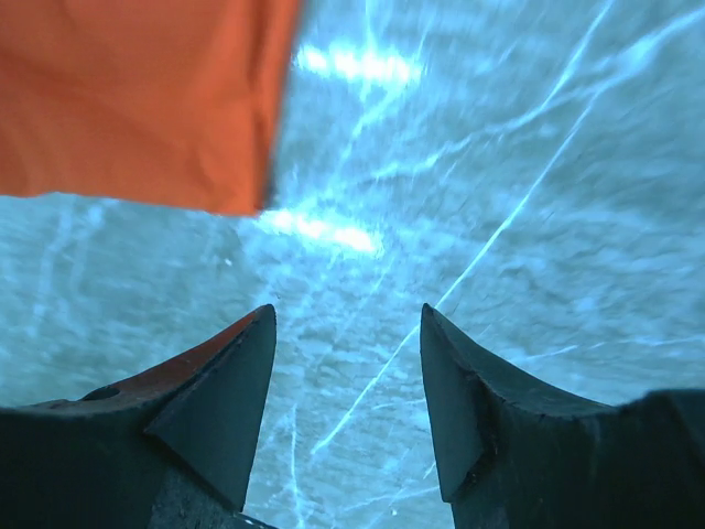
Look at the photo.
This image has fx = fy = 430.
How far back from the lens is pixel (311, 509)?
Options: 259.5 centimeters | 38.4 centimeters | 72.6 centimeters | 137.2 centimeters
38.4 centimeters
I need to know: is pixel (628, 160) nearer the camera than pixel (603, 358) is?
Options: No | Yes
Yes
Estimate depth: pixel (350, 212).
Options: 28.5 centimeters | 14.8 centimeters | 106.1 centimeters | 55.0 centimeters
28.5 centimeters
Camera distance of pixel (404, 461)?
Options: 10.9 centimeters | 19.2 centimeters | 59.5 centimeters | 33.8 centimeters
33.8 centimeters
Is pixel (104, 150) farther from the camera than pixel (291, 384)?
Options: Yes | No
No
